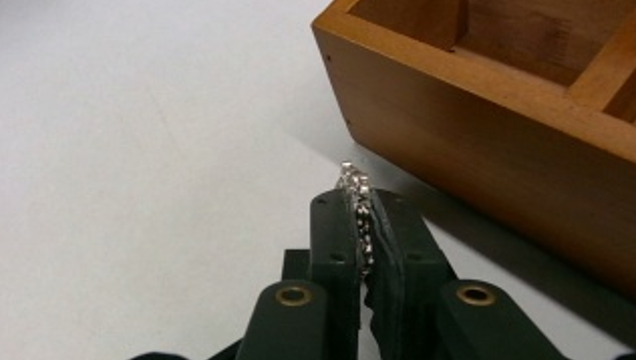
Check whether the spot at pixel (435,125) lies at a greater depth than the spot at pixel (316,65). (yes/no)
no
Quick one: the spot at pixel (49,91) or the spot at pixel (202,298), which is farther out from the camera?
spot at pixel (49,91)
Which of the spot at pixel (572,109) and the spot at pixel (166,97) is at the front, depth-wise?
spot at pixel (572,109)
i need the depth for the spot at pixel (343,89)
Give it in mm. Digits only.
128
how far away is the spot at pixel (435,125) from the spot at pixel (316,65)
Give it in mm. Digits only.
86
